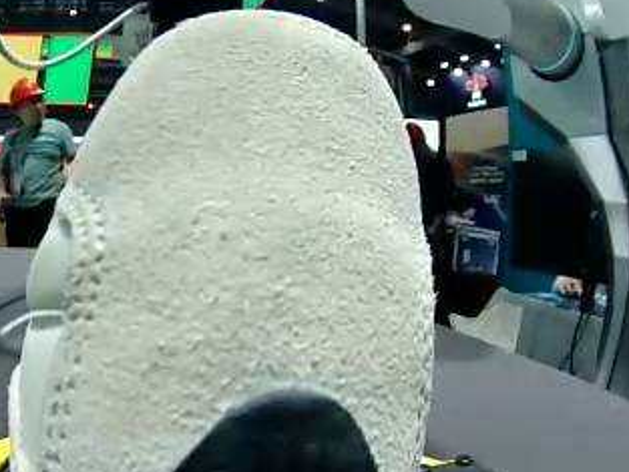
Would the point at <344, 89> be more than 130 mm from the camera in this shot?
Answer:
no
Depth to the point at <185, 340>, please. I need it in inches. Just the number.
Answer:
2.0
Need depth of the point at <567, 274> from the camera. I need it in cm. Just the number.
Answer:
114.7
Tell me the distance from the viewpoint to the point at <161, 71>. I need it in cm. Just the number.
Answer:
6.4
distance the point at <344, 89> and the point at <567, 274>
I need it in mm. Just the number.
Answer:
1338
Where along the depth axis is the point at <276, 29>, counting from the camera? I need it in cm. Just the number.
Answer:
7.2
